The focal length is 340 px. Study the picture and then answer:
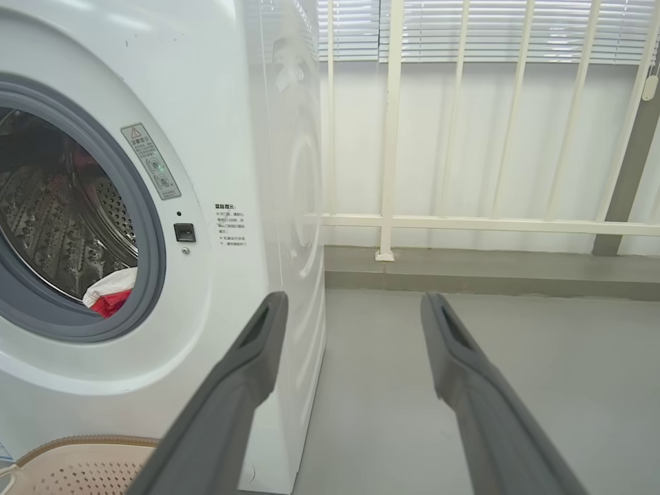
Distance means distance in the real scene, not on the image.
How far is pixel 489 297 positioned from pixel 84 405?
114.6 cm

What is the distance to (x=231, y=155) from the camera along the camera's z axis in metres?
0.33

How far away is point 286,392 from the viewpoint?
1.541ft

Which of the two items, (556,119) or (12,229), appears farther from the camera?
(556,119)

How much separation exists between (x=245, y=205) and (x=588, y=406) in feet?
2.71

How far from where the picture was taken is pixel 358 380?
2.606ft

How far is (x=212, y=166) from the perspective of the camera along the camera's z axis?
33.3 centimetres

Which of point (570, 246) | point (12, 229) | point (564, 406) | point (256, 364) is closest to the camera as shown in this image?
point (256, 364)

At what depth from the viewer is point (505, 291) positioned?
3.930 feet

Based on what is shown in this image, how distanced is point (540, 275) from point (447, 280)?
1.070 ft

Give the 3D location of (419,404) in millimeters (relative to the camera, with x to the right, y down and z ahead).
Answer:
(190, 338, 718)

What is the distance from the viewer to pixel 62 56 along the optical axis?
1.051ft

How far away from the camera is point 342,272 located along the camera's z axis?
120.8 centimetres

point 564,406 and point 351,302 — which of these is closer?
point 564,406

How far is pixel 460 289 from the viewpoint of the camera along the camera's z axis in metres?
1.22

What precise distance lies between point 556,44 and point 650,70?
1.050 ft

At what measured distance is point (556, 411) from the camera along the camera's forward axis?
688 millimetres

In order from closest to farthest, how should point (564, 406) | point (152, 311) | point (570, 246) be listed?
point (152, 311), point (564, 406), point (570, 246)

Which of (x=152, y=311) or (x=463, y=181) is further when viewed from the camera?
(x=463, y=181)

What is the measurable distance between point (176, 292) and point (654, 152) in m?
1.50

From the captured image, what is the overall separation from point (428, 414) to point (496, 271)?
699mm

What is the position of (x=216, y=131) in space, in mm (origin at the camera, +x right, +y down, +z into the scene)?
(-107, -109, 320)

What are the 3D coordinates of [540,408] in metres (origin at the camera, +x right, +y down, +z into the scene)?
(0.456, 0.350, 0.708)
